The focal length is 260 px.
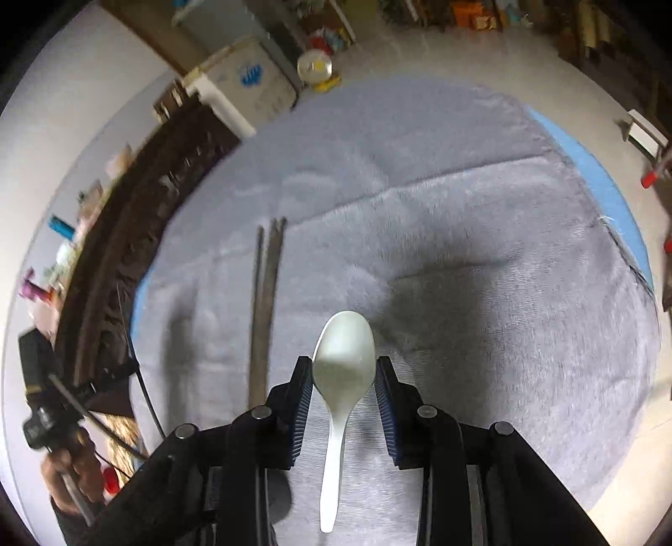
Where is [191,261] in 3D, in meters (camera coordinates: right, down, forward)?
(-0.273, -0.064, 0.415)

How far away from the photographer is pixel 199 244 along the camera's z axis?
422 millimetres

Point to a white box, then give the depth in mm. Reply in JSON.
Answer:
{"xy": [240, 84], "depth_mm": 1216}

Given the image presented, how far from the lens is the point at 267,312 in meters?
0.287

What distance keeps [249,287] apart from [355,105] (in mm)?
383

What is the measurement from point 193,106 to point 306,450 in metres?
0.957

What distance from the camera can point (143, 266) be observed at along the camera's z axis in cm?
49.6

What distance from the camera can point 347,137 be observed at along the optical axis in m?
0.350

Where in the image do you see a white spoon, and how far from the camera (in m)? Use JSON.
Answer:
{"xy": [342, 361], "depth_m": 0.112}

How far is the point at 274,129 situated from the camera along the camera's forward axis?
0.485m

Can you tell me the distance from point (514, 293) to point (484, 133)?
8.73 inches

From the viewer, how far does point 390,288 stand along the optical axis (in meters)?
0.232

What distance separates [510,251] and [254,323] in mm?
281

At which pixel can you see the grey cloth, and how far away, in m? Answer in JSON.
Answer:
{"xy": [483, 202], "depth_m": 0.219}

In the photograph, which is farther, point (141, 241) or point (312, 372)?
point (141, 241)

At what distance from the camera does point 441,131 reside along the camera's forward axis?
275 millimetres

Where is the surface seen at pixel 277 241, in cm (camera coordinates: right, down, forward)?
(-8.0, -7.0, 32.1)

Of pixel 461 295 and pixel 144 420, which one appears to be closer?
pixel 461 295

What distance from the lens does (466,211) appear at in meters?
0.224

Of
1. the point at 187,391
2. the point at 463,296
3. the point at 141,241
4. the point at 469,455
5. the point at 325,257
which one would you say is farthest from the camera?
the point at 141,241
